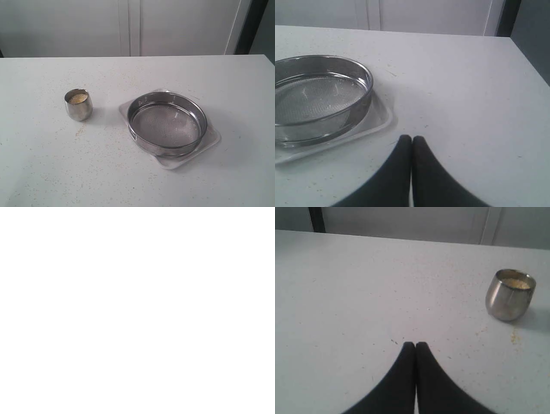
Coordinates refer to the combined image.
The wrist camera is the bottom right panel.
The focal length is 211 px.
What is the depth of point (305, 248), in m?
0.596
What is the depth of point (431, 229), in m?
1.068
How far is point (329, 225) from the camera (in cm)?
106.1
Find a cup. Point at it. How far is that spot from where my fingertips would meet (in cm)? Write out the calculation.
Where the fingertips would meet: at (414, 357), depth ~ 12.0 cm
Cup: at (510, 295), depth ~ 35.4 cm
Forward = object depth - fingertip depth = 35.4 - 12.0 = 23.4 cm
Right of the fingertips ~ 16.2 cm
Down from the fingertips ~ -4.1 cm
Straight-line distance = sqrt(forward**2 + right**2 + down**2) = sqrt(23.4**2 + 16.2**2 + (-4.1)**2) = 28.8 cm
